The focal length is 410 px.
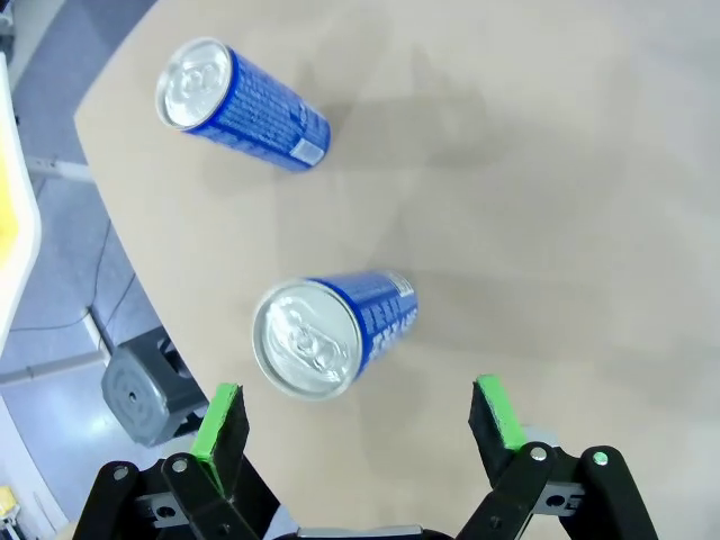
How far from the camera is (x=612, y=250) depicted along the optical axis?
24.0 cm

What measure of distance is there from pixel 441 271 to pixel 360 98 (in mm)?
144

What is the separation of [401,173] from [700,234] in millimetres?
228

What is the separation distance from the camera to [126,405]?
3.374 feet

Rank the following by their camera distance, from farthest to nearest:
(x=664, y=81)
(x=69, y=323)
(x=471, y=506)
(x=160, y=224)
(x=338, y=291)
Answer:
1. (x=69, y=323)
2. (x=160, y=224)
3. (x=471, y=506)
4. (x=664, y=81)
5. (x=338, y=291)

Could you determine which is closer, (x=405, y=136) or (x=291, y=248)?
(x=405, y=136)

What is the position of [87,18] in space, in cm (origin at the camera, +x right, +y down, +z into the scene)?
(-156.1, -149.6, 162.2)

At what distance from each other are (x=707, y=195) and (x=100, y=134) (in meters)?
0.588

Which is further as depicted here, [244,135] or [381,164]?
[381,164]

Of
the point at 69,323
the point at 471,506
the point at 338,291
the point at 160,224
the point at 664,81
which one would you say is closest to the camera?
the point at 338,291

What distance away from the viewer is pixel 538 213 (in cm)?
25.6

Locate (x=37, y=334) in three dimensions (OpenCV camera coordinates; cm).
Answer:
(-185.3, 32.7, 182.9)

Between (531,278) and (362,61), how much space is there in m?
0.206

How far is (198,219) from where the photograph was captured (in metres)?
0.344

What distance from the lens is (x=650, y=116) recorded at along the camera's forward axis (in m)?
0.223

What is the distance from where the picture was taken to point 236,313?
1.097 ft

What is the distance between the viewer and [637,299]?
0.236 metres

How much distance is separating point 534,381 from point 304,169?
0.230m

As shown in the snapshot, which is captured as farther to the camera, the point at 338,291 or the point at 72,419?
the point at 72,419

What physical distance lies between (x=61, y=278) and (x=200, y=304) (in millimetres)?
1928

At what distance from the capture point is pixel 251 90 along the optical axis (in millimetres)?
198

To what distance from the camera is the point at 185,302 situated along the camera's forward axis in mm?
353

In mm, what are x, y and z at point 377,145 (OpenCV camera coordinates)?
(14, -97, 289)
